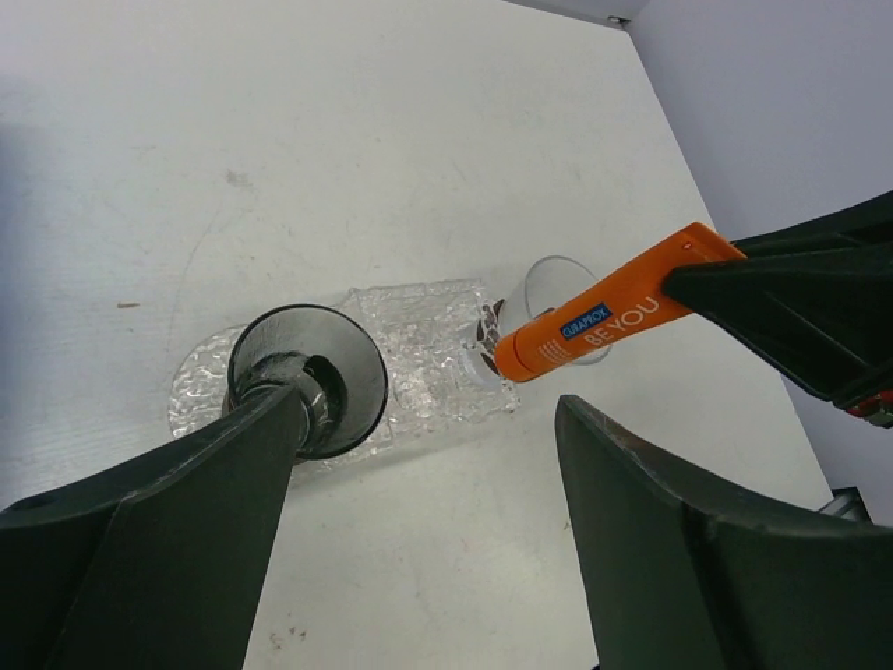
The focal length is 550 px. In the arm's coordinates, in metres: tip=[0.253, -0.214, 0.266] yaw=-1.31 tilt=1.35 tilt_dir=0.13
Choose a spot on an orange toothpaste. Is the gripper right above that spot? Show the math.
Orange toothpaste: pixel (628, 303)
Going straight down, the gripper lands at: (242, 509)
Gap right in the image ≈ 0.110 m
Gap up in the image ≈ 0.071 m
Image right, in the arm's axes = (cos(yaw), sin(yaw)) = (cos(-1.31), sin(-1.31)) = (0.258, -0.966)
Image up, in the arm's axes = (-sin(yaw), cos(yaw)) = (0.966, 0.258)
Move = gap right × image right + gap up × image up = 0.110 × (0.258, -0.966) + 0.071 × (0.966, 0.258) = (0.097, -0.088) m
Target = tip + move = (0.253, -0.214) + (0.097, -0.088) = (0.350, -0.302) m
Distance to move = √(0.097² + (-0.088)²) = 0.131 m
Lined up (within 0.02 m)? 0.131 ≥ 0.02, so no
